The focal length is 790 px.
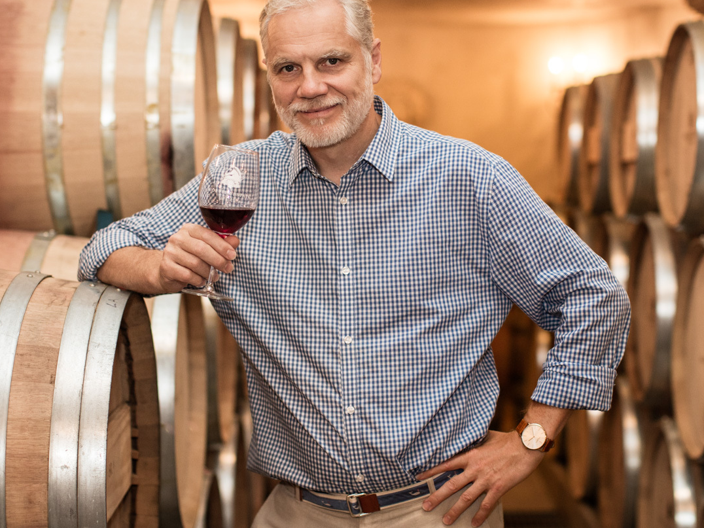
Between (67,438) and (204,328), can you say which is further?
(204,328)

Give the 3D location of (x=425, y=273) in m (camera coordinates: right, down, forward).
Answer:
(0.16, 0.02, 1.69)

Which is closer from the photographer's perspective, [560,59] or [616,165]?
[616,165]

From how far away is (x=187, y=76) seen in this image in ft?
7.83

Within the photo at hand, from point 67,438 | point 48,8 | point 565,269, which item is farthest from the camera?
point 48,8

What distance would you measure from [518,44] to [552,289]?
24.8 ft

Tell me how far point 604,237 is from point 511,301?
8.88 feet

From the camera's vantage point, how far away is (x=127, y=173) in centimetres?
236

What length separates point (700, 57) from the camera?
2.94 m

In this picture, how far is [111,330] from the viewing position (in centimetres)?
151

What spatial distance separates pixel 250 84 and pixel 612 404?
2515 millimetres

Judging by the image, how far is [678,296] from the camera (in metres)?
3.24

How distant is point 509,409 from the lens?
6.58m

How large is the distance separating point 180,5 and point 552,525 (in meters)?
3.88

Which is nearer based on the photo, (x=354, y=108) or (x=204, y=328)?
(x=354, y=108)

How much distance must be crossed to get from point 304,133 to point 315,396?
559 millimetres

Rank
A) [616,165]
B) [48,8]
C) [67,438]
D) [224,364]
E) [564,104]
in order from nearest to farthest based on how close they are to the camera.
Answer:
[67,438], [48,8], [224,364], [616,165], [564,104]

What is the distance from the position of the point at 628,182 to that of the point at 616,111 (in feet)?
1.32

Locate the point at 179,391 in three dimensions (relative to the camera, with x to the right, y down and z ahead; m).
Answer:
(-0.51, 0.38, 2.38)

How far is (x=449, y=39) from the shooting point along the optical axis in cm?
872

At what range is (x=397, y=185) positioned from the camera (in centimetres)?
171

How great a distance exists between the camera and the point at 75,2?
7.86ft

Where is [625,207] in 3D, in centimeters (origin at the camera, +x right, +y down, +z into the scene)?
(137, -28, 391)
